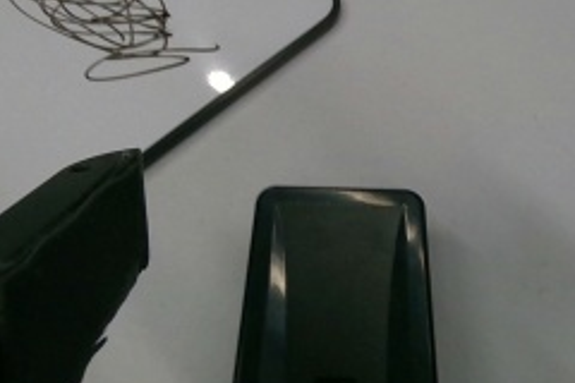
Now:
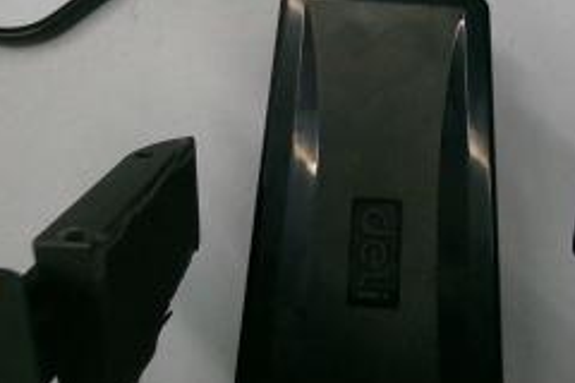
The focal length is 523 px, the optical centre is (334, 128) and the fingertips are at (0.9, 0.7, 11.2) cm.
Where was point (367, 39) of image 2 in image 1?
[325, 234]
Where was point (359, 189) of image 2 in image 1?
[321, 369]
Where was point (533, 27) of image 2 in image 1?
[469, 208]
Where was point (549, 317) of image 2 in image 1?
out of view
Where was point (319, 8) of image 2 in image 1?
[287, 209]
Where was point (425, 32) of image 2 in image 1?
[372, 227]
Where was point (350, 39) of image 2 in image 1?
[311, 235]
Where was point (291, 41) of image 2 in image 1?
[264, 237]
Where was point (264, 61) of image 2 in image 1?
[243, 246]
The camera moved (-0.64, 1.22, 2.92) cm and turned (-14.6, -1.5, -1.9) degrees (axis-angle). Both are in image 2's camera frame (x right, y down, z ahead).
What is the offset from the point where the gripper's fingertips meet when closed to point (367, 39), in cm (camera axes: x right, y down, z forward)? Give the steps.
In image 1: (325, 234)
Lens distortion: small
With the camera's turn undone = (325, 234) rotated by (14.6, 1.5, 1.9) degrees = (338, 99)
Disparity in y = 99 - 39 = 60 px
Pixels from centre = 99 - 128 = -29 px
Depth = (focal length × move down - pixels from centre × move ahead) / disparity = (523 × 1.22 - (-29) × 2.92) / 60 = (638.06 - (-84.68)) / 60 = 722.74 / 60 = 12.0 cm
Right of the camera = (x - centre x) × depth / focal length = (367 - 334) × 12.0 / 523 = 0.8 cm
Down from the camera = (y - centre y) × depth / focal length = (39 - 128) × 12.0 / 523 = -2.0 cm
From the fingertips = (right, down, depth) - fingertips = (0.8, -2.0, 12.0) - (0.9, 0.7, 11.2) = (-0.1, -2.7, 0.8) cm
Between the fingers? no
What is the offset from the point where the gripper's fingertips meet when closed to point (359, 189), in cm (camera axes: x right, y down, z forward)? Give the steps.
In image 1: (321, 369)
Lens distortion: small
With the camera's turn undone = (321, 369) rotated by (14.6, 1.5, 1.9) degrees = (330, 221)
Disparity in y = 221 - 189 = 32 px
Pixels from centre = 221 - 128 = 93 px
Depth = (focal length × move down - pixels from centre × move ahead) / disparity = (523 × 1.22 - 93 × 2.92) / 32 = (638.06 - 271.56) / 32 = 366.5 / 32 = 11.5 cm
Right of the camera = (x - centre x) × depth / focal length = (359 - 334) × 11.5 / 523 = 0.5 cm
Down from the camera = (y - centre y) × depth / focal length = (189 - 128) × 11.5 / 523 = 1.3 cm
From the fingertips = (right, down, depth) - fingertips = (0.5, 1.3, 11.5) - (0.9, 0.7, 11.2) = (-0.4, 0.6, 0.3) cm
Between the fingers? yes
